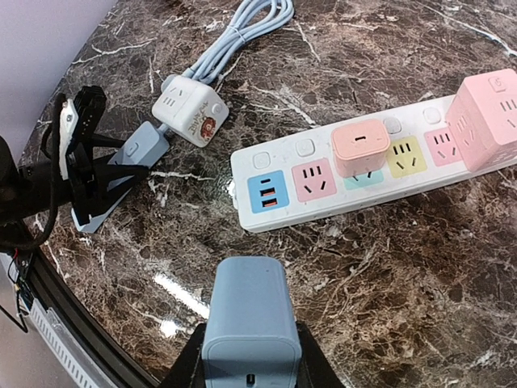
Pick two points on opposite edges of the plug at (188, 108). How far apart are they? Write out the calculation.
Physical size ≈ 5.8 cm
Edge pixels: (174, 132), (205, 84)
Size in the image = √((205 − 174)² + (132 − 84)²) = 57 px
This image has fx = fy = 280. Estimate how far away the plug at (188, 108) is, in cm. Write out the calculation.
Distance from the camera = focal length × physical size / size in the image = 280 × 5.8 / 57 = 28.5 cm
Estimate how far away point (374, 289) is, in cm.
22.0
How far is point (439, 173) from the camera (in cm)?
19.8
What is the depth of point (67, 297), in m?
0.335
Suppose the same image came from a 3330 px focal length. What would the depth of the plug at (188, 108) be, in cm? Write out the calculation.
Distance from the camera = focal length × physical size / size in the image = 3330 × 5.8 / 57 = 338.8 cm
